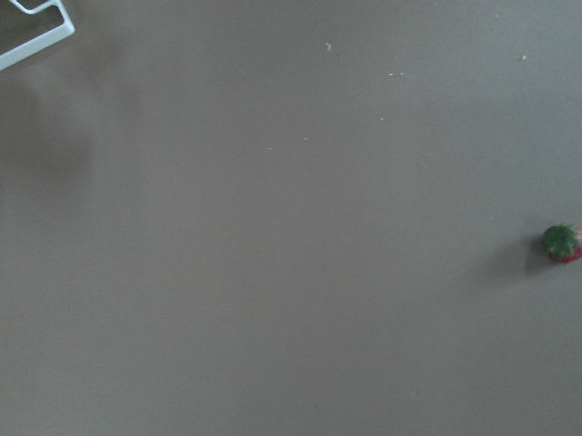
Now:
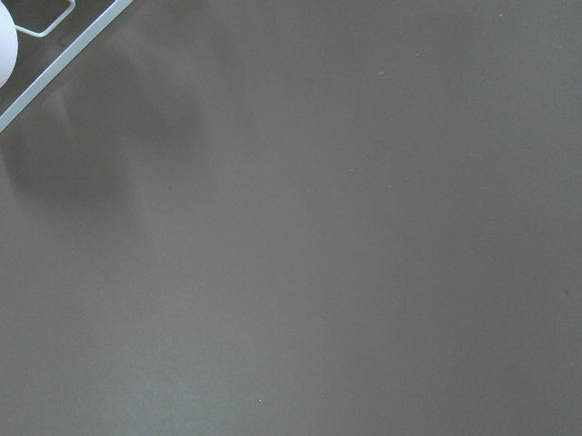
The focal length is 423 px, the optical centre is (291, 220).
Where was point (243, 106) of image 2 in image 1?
[133, 154]
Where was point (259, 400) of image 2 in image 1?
out of view
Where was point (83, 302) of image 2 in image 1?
out of view
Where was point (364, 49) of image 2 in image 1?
[257, 124]
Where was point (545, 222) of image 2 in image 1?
[406, 313]
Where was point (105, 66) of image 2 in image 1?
[6, 93]
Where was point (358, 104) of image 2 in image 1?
[244, 172]
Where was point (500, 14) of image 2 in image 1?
[380, 118]
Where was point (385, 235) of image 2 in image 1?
[250, 304]
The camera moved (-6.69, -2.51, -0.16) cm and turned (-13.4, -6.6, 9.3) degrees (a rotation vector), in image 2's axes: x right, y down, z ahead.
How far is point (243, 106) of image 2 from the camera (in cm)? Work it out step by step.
Same point in image 1: (133, 154)
Lens distortion: small
Corrected for the turn = (133, 154) rotated by (13.4, 6.6, -9.3) degrees = (162, 76)
Parallax in x = 162 - 243 = -81 px
Pixels from centre = 162 - 291 = -129 px
Depth = (focal length * move right - pixels from centre * move ahead) / parallax = (423 * (-6.69) - (-129) * (-0.16)) / (-81) = (-2829.87 - 20.64) / (-81) = -2850.51 / (-81) = 35.2 cm
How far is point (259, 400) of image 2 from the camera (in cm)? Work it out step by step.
Same point in image 1: out of view, so can't triangulate
Depth by eye: about 38.3 cm
